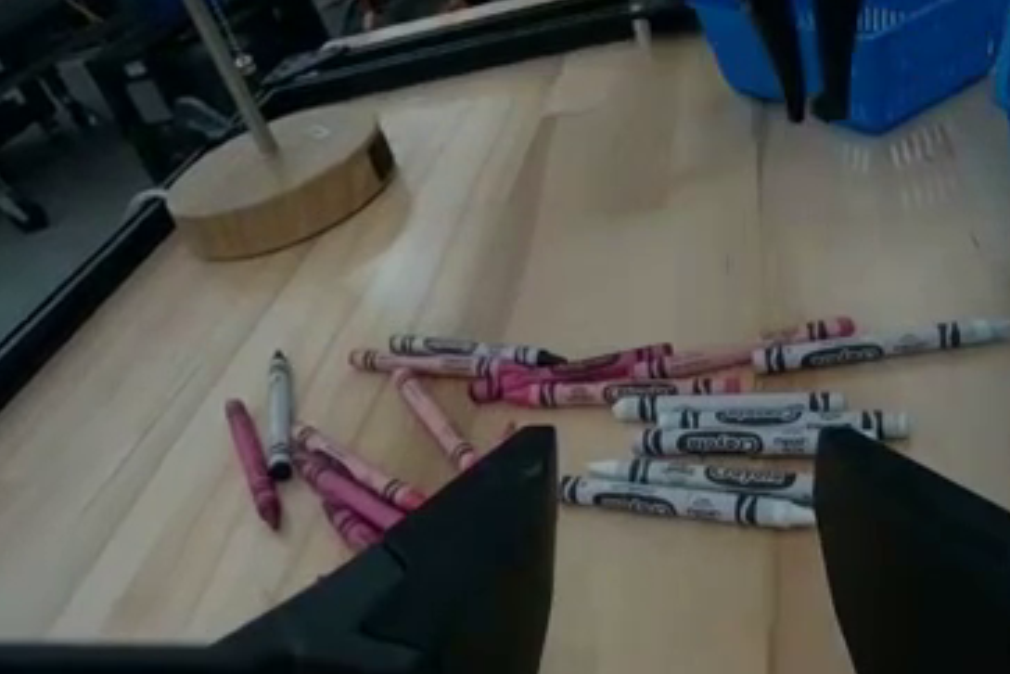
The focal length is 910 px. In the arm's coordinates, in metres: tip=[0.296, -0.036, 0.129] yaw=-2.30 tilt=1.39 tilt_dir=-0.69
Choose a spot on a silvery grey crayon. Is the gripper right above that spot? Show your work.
Silvery grey crayon: at (671, 502)
Spot straight below the gripper: below the image
Offset right in the image ≈ -0.020 m
Offset up in the image ≈ 0.129 m
Image right, in the arm's axes = (cos(yaw), sin(yaw)) = (cos(-2.30), sin(-2.30)) = (-0.666, -0.746)
Image up, in the arm's axes = (-sin(yaw), cos(yaw)) = (0.746, -0.666)
Move = offset right * image right + offset up * image up = -0.020 * (-0.666, -0.746) + 0.129 * (0.746, -0.666) = (0.110, -0.071) m
New position = tip + move = (0.296, -0.036) + (0.110, -0.071) = (0.406, -0.107) m
Distance to move = sqrt(0.110^2 + (-0.071)^2) = 0.131 m
Lined up (within 0.02 m)? 0.131 >= 0.02, so no
